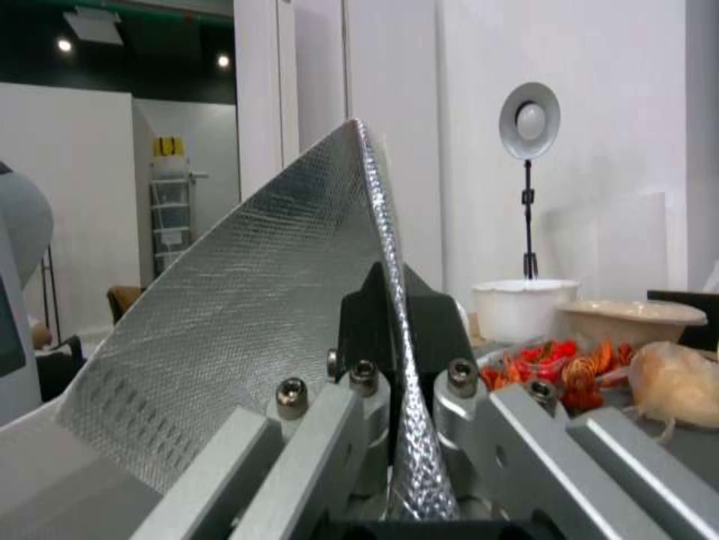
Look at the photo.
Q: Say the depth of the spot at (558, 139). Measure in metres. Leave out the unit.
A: 1.041
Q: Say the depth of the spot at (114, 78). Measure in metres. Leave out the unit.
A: 4.770
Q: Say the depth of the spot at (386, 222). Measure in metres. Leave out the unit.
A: 0.132
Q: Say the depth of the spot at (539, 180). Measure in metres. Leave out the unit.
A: 1.112
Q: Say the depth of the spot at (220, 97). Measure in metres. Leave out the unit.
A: 5.257
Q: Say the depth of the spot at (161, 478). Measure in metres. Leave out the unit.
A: 0.162
